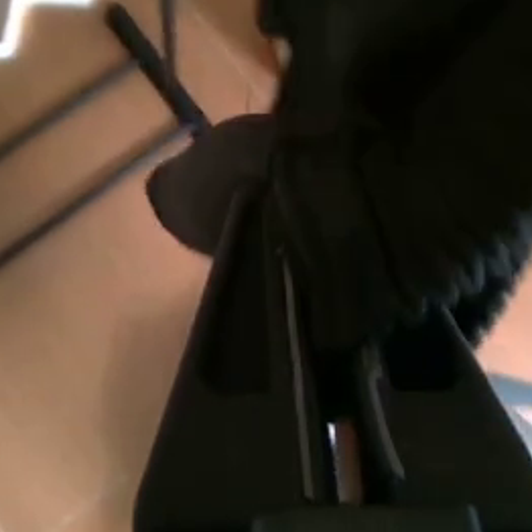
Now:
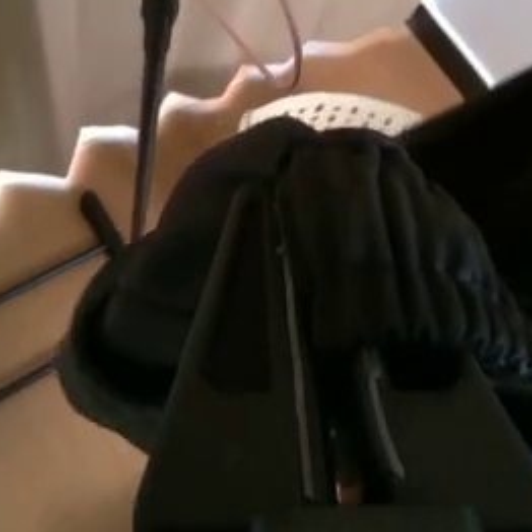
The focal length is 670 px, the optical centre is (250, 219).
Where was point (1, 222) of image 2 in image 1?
[27, 43]
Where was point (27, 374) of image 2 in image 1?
[81, 196]
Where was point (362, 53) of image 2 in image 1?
out of view
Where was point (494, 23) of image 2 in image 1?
out of view
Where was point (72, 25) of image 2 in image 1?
out of view
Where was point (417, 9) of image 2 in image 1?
out of view
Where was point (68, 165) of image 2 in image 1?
out of view
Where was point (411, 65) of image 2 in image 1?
out of view
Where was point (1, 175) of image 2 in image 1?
out of view
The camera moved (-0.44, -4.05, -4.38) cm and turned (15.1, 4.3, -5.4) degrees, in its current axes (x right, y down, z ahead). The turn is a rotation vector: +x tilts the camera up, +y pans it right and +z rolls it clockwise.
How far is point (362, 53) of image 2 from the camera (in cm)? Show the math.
In image 1: out of view, so can't triangulate
Estimated depth ≈ 169.5 cm
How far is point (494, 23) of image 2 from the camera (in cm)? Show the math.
In image 1: out of view, so can't triangulate
Estimated depth ≈ 152.9 cm
